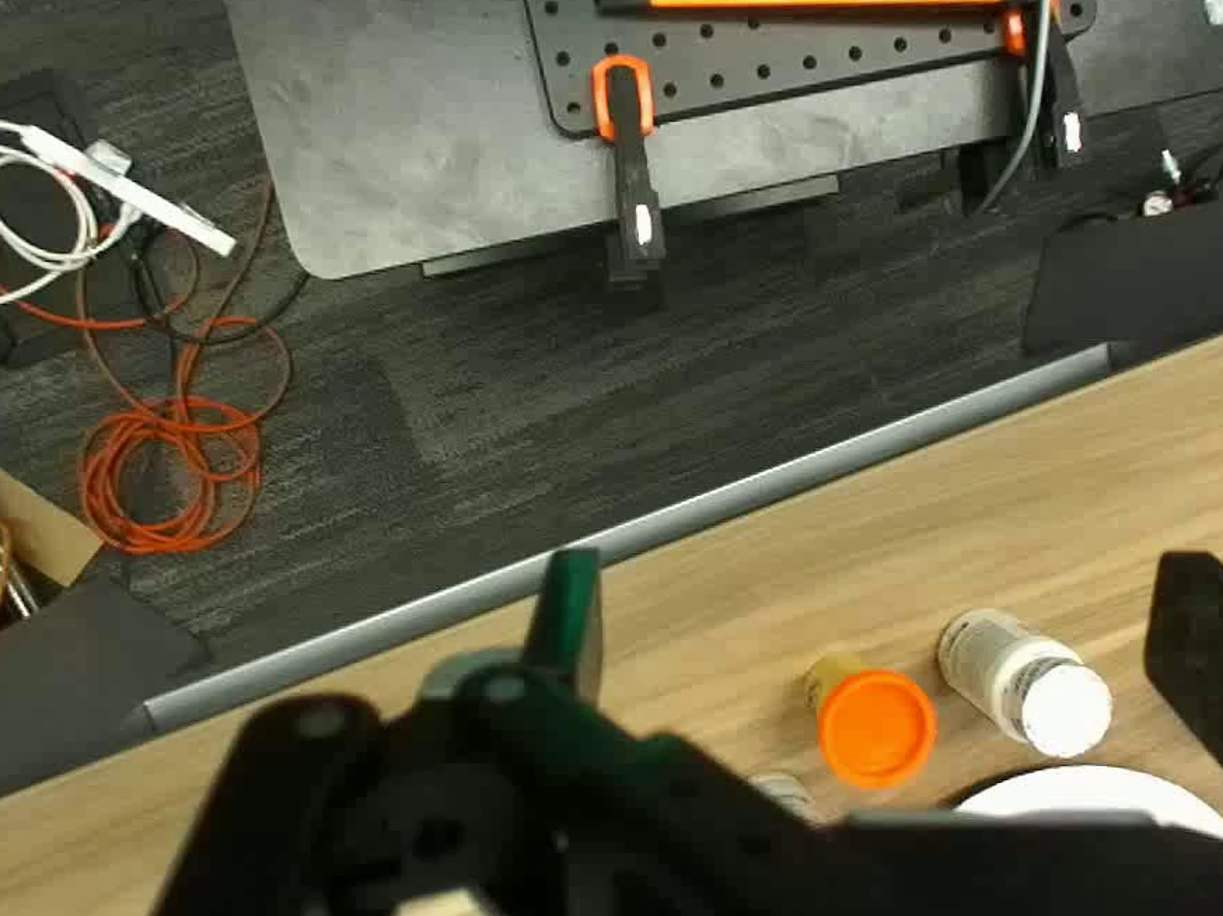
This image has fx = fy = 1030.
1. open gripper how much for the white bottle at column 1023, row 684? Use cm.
4.6 cm
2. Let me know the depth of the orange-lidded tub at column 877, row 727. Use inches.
17.6 in
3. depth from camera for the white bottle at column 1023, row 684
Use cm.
43.0 cm
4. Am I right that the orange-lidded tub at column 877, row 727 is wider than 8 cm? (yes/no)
No
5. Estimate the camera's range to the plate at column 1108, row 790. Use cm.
49.6 cm
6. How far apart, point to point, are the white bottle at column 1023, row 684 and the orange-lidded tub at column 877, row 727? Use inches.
2.5 in
